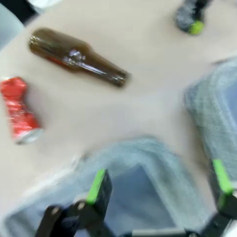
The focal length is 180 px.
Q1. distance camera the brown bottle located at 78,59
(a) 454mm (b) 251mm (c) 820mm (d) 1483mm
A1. (b) 251mm

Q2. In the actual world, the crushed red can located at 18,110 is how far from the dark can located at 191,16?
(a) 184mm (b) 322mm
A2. (b) 322mm

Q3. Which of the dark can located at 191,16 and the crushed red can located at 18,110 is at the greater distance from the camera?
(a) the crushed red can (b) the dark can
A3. (a) the crushed red can

